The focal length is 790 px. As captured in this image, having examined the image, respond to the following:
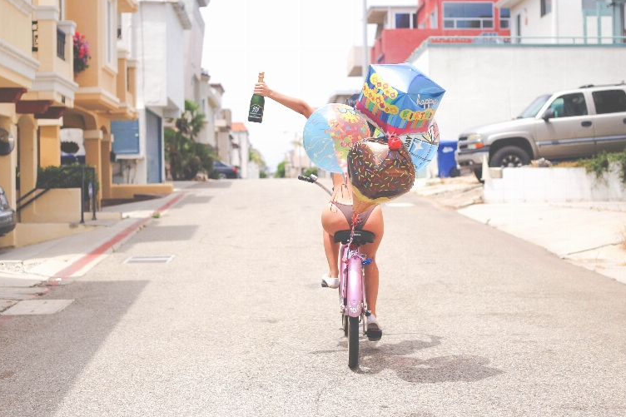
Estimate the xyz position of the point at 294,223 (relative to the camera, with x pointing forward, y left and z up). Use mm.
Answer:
(16869, 398, -319)

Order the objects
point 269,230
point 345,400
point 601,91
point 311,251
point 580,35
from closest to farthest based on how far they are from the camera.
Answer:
point 345,400 → point 311,251 → point 269,230 → point 601,91 → point 580,35

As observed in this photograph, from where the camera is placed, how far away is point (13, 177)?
49.5 ft

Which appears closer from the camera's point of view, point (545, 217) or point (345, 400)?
point (345, 400)

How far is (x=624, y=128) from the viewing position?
63.5ft

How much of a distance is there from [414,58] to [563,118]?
568 inches

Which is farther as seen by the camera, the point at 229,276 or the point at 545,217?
the point at 545,217

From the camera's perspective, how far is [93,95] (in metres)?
20.1

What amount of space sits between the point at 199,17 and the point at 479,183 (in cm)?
3461

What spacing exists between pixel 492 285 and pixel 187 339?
14.1ft

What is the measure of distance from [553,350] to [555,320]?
1279 mm

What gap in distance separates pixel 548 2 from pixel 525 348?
108ft

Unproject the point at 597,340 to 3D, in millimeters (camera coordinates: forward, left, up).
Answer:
(6744, -2431, -1125)

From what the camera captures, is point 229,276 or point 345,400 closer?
point 345,400

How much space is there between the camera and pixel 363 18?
96.4 feet

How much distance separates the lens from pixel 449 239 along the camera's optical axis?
14.1 metres

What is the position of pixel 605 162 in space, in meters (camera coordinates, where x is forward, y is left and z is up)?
(18.13, -6.73, 1.05)

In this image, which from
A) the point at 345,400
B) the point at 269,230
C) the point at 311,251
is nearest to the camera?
the point at 345,400

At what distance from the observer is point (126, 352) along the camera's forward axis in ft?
21.5

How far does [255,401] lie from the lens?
16.8ft

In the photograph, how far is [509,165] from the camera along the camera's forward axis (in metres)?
19.7

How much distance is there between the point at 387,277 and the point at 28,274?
4999 millimetres

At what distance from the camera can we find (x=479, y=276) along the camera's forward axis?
34.0ft
